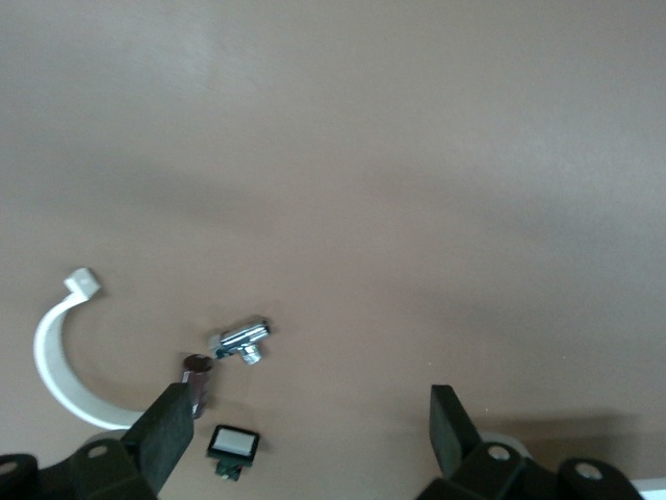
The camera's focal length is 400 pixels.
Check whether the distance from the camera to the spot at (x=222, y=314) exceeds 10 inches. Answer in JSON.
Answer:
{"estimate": true}
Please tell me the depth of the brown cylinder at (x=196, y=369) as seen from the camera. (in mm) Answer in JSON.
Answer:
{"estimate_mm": 397}
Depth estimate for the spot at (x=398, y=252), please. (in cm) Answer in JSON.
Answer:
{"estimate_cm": 37.6}
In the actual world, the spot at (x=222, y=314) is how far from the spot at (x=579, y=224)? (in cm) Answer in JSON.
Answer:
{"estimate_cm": 34.7}
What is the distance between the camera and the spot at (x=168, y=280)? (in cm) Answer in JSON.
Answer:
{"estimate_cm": 39.0}
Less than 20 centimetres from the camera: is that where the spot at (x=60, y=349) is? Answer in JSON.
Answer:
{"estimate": false}
